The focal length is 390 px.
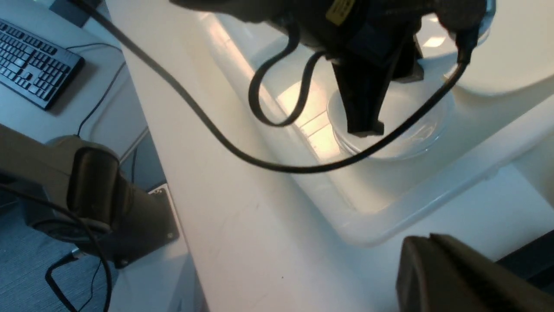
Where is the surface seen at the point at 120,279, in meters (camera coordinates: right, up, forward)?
(-0.217, -0.153, 0.520)

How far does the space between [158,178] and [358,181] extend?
0.994 feet

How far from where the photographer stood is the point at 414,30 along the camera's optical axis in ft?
0.935

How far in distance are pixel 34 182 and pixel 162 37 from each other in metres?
0.392

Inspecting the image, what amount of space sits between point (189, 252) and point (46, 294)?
1186 millimetres

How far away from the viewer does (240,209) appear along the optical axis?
0.495 m

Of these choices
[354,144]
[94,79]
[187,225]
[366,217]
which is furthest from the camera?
[94,79]

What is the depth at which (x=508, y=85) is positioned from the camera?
441 mm

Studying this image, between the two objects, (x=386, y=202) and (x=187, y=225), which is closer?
(x=386, y=202)

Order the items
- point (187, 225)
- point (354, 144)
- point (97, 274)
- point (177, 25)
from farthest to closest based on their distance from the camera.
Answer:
point (97, 274) → point (177, 25) → point (187, 225) → point (354, 144)

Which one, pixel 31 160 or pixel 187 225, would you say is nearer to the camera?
pixel 31 160

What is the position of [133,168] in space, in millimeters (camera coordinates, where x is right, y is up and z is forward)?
(-294, -11, 765)

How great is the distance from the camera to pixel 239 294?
45.0 cm

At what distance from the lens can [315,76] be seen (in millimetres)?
546

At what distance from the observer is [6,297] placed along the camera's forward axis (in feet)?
4.680

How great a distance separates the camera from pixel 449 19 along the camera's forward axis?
9.67 inches

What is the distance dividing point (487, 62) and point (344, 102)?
265mm

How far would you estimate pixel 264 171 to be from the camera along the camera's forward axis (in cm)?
50.8

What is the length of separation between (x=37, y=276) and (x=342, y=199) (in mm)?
1508

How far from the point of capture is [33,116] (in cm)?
88.9

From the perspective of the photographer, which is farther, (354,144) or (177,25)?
(177,25)

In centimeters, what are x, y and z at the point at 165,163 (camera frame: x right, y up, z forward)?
(-17.1, 0.0, 56.3)

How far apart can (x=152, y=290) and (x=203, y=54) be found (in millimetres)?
362
